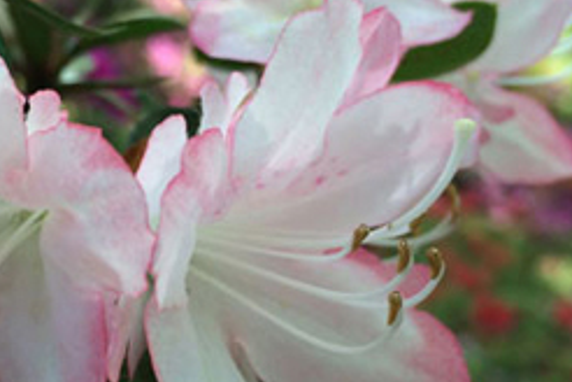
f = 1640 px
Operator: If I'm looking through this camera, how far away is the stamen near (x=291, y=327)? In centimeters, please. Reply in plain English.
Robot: 22.8 cm from the camera.
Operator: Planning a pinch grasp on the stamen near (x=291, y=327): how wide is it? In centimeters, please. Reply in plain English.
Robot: 0.1 cm
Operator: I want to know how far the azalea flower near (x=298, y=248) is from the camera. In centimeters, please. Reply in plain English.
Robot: The camera is 22.8 cm from the azalea flower near (x=298, y=248).
